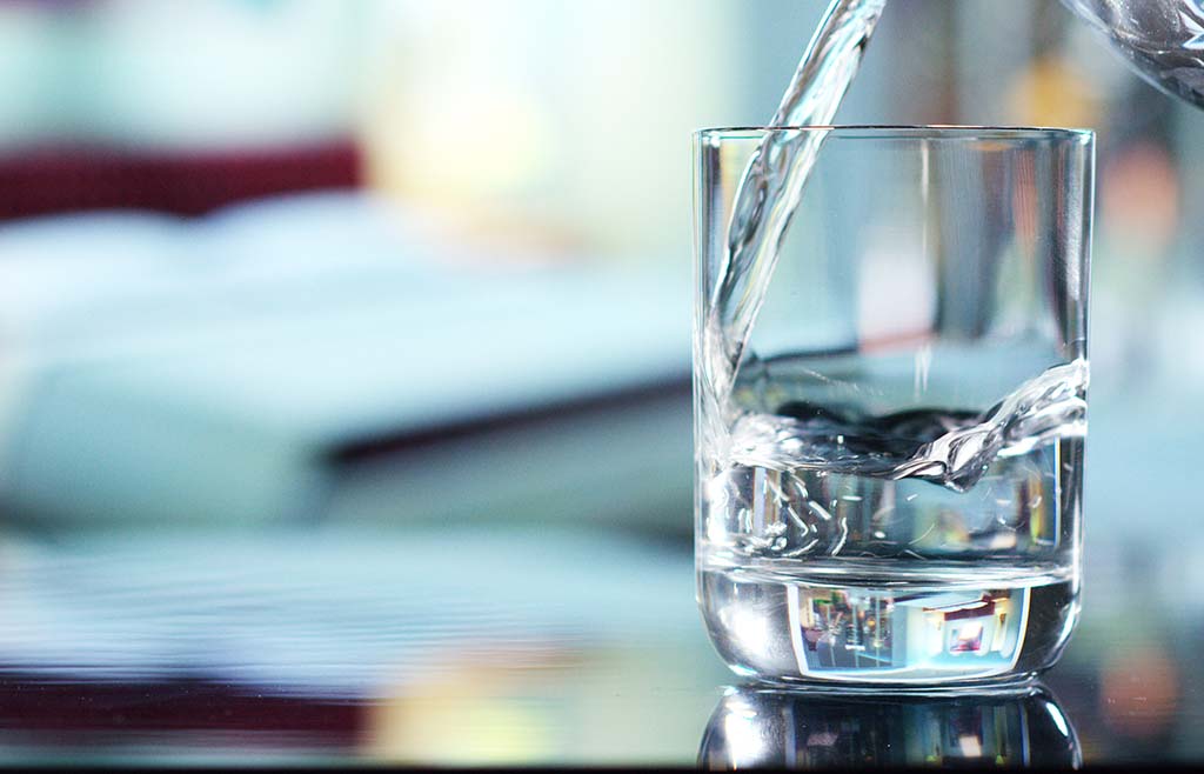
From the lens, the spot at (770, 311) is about 48 cm away.
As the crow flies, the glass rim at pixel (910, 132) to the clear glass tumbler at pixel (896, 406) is 5 cm.
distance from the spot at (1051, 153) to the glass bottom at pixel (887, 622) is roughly 9 cm
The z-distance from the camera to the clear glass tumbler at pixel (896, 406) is 48 cm.
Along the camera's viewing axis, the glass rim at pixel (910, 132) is 46 cm out.
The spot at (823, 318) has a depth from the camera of 47 cm.
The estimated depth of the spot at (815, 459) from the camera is 47 cm.
